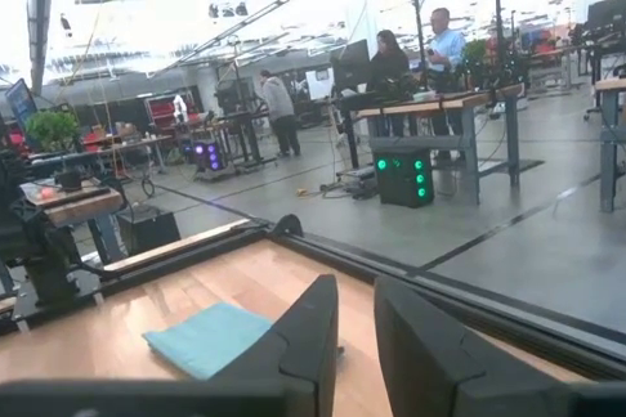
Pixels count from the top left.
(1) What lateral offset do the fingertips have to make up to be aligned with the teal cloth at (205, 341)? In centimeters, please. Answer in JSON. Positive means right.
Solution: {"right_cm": -14.0}
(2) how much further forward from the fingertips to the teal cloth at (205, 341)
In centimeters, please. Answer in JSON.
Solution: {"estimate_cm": 30.2}
